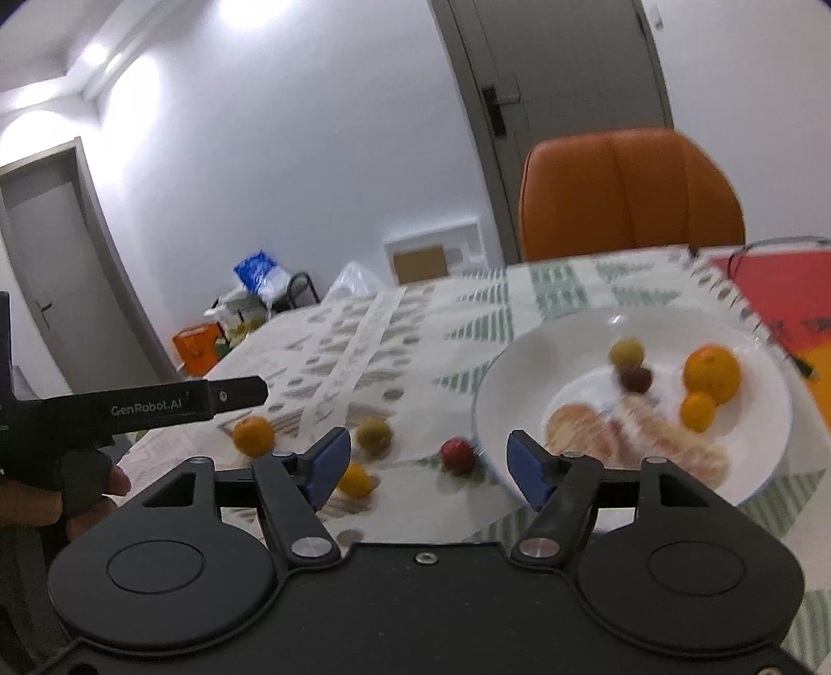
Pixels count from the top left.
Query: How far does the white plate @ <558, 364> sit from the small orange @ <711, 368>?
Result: Approximately 117 millimetres.
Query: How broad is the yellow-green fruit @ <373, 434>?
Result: 26 millimetres or so.
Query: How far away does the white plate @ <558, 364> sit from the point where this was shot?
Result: Approximately 282 millimetres.
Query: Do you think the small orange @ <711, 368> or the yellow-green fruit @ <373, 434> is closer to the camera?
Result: the small orange
